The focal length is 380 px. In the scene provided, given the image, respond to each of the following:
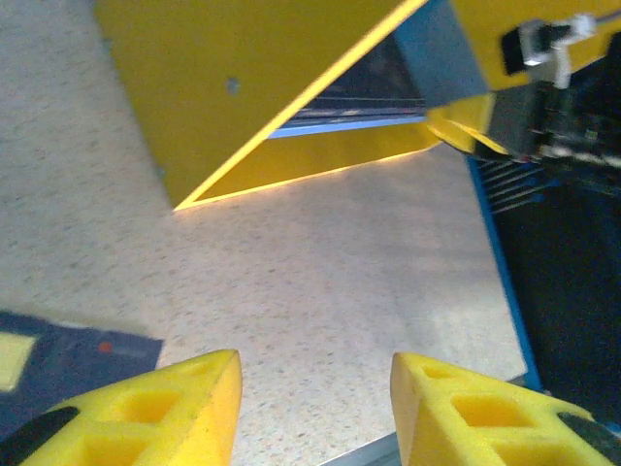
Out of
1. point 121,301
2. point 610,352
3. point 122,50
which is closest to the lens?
point 121,301

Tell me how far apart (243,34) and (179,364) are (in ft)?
0.671

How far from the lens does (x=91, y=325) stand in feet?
0.889

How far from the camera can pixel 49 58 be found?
0.308 meters

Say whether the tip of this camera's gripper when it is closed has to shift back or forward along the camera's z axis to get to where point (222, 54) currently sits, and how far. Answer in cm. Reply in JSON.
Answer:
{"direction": "forward", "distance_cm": 14.7}

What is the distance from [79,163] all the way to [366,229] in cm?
33.8

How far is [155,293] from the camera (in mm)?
307

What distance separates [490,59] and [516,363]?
51.8cm

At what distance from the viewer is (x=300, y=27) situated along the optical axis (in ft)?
0.638

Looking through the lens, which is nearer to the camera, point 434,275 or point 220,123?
point 220,123

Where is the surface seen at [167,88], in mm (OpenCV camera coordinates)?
(-112, -112, 293)

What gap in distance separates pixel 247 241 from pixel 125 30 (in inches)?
8.31

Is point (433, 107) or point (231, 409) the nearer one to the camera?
point (231, 409)

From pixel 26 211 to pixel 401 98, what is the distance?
30.9 centimetres

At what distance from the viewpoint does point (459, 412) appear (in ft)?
0.224

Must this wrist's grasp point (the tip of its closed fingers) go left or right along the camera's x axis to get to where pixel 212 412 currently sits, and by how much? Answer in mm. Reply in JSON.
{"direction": "left", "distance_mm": 19}

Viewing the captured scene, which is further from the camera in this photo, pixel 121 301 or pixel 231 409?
pixel 121 301

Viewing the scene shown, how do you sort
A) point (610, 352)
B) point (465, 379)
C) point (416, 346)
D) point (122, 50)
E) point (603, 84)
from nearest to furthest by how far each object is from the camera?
point (465, 379) < point (122, 50) < point (603, 84) < point (416, 346) < point (610, 352)

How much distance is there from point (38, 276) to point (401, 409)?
0.898 feet

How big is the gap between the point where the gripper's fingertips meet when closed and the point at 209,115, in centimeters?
22.1

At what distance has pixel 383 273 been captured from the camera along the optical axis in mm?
505

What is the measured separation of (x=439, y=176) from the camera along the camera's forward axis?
0.701 metres

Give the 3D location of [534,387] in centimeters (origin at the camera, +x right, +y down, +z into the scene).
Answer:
(42.5, 29.5, 71.0)

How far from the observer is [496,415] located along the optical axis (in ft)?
0.226

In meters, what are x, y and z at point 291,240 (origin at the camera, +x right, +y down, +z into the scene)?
(-0.021, 0.009, 0.419)

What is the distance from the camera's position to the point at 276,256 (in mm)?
398

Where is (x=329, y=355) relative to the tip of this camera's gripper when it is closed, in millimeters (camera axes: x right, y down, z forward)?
(19, 97, 309)
